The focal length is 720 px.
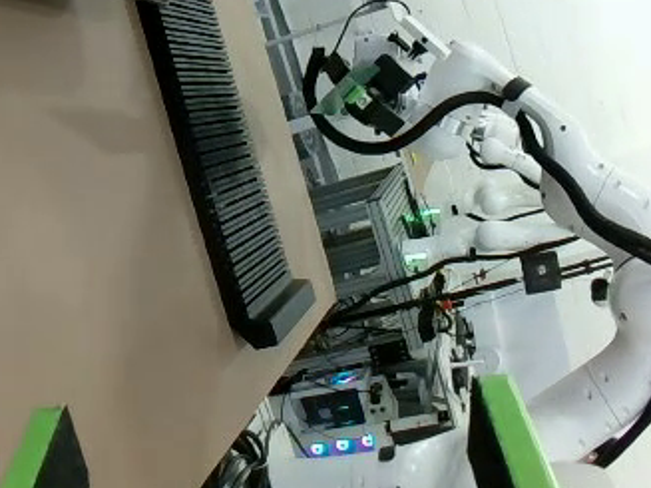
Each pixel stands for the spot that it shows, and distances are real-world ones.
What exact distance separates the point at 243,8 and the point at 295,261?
0.400 meters

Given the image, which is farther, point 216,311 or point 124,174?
point 216,311

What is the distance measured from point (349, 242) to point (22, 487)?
9.051 feet

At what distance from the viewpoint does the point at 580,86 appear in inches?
162.86

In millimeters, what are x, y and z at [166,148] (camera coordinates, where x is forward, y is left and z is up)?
(733, 165, 99)

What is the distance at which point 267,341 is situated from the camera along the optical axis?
0.799 metres

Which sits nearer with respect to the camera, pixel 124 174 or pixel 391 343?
pixel 124 174

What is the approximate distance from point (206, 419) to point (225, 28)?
54.8 cm

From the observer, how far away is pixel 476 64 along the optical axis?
88.8 cm

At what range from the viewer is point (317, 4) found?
4151 mm

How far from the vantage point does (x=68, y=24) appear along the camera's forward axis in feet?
1.955

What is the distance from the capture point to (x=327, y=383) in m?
2.961

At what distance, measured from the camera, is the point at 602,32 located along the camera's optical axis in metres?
4.006

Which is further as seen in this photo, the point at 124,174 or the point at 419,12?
the point at 419,12

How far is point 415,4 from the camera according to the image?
419.3cm

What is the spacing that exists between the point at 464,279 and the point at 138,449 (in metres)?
2.542

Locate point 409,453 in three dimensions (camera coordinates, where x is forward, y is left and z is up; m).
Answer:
(1.021, -0.125, -0.304)
